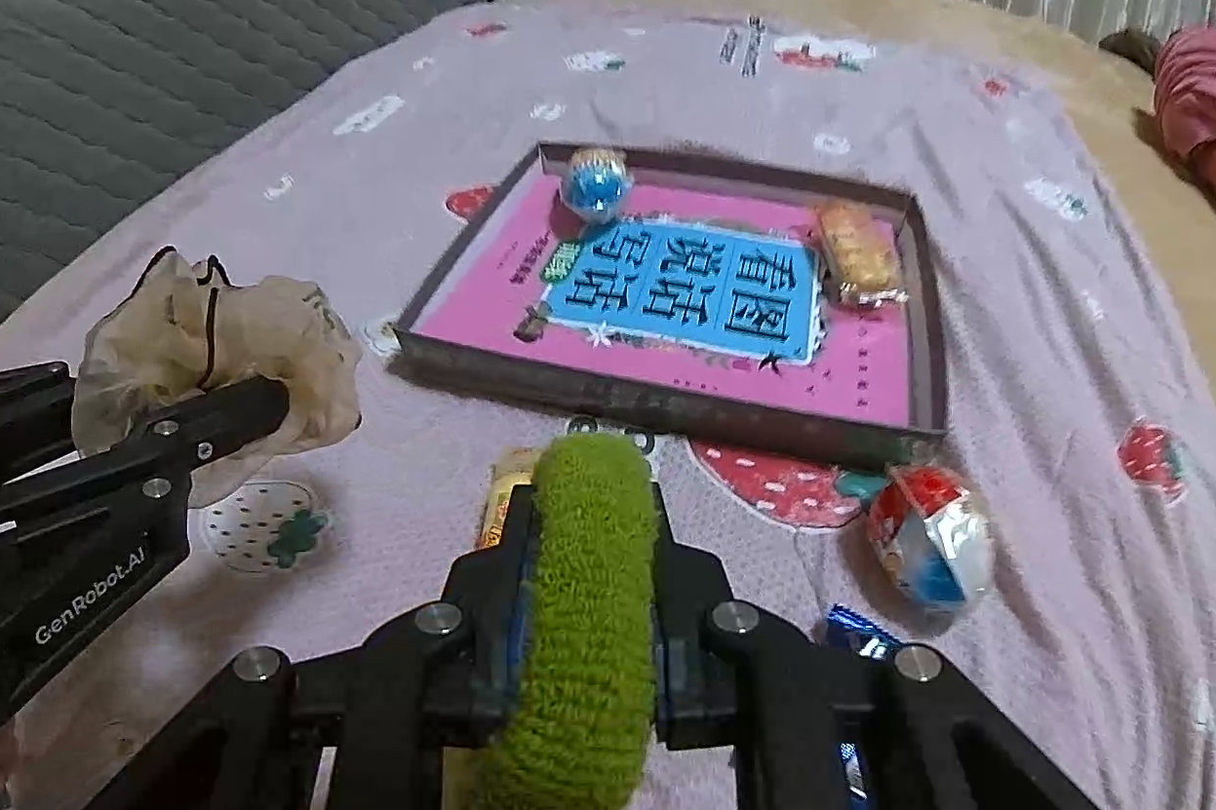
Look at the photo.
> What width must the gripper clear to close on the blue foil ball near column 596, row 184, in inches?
2 inches
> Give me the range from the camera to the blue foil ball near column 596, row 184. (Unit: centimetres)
40 centimetres
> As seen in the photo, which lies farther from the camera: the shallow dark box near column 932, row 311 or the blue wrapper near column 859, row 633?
the shallow dark box
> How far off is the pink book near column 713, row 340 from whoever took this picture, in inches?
14 inches
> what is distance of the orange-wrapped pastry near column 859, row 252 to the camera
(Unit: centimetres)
35 centimetres
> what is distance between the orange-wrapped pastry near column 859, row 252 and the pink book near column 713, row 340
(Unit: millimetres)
114 millimetres
